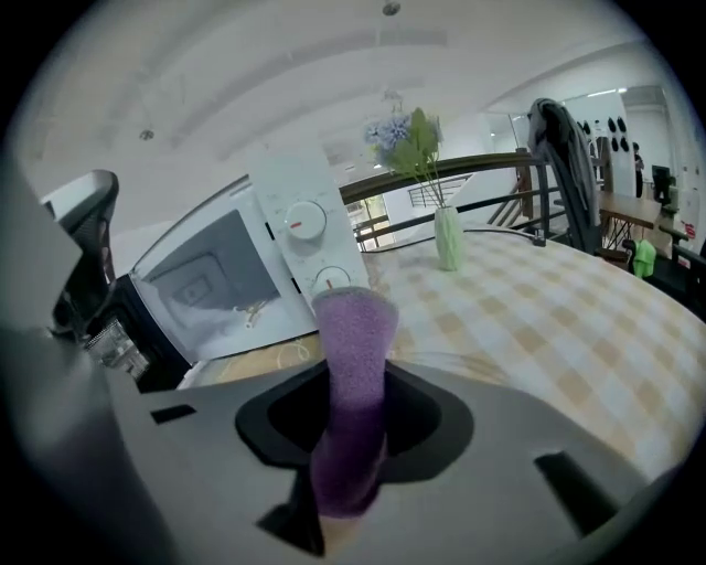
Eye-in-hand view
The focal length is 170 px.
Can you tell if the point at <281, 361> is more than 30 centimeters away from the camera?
nope

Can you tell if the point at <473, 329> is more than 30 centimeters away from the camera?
nope

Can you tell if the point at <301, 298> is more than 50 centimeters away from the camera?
nope

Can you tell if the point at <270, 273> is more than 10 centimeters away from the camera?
yep

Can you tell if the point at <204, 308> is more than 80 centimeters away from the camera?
nope

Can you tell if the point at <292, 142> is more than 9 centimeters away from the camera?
yep

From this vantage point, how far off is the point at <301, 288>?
18.7 centimeters

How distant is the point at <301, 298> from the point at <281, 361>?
11.0 centimeters

